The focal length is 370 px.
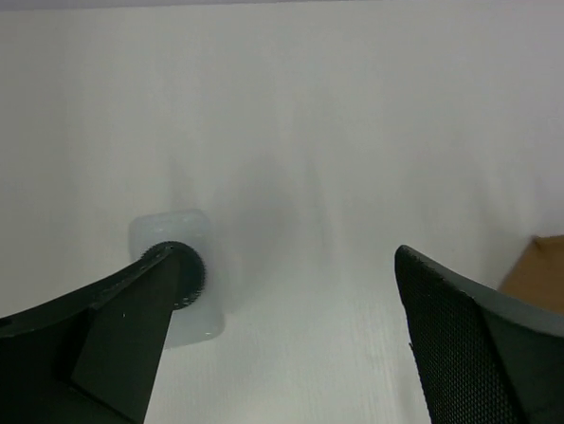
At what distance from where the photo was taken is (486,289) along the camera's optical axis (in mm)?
99

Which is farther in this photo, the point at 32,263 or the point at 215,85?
the point at 215,85

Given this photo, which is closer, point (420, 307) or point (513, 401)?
point (513, 401)

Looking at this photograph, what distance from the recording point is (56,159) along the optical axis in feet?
1.217

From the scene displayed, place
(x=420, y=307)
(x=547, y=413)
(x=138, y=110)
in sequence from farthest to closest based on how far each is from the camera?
(x=138, y=110), (x=420, y=307), (x=547, y=413)

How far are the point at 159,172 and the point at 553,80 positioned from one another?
492mm

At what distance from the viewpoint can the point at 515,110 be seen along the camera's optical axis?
1.462ft

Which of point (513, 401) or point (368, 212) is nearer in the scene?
point (513, 401)

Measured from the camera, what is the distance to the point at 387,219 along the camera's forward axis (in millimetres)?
397

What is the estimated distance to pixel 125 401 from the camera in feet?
0.336

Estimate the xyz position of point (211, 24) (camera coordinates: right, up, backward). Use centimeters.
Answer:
(-8.1, 21.8, -42.4)

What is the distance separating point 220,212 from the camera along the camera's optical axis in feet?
1.240

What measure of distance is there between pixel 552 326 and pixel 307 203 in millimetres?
321

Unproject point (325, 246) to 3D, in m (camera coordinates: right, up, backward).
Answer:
(0.045, -0.035, -0.383)

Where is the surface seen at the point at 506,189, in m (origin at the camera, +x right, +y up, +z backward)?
(0.258, 0.026, -0.422)

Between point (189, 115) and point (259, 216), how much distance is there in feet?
0.440

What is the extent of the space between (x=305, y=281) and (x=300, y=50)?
0.867 ft

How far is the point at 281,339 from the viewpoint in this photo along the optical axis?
1.177ft

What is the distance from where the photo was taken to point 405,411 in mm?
357

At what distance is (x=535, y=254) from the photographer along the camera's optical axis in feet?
1.264

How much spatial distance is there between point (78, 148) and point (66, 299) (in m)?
0.334

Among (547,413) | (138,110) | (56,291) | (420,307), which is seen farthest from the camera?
(138,110)

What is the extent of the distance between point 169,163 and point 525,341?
0.362 meters
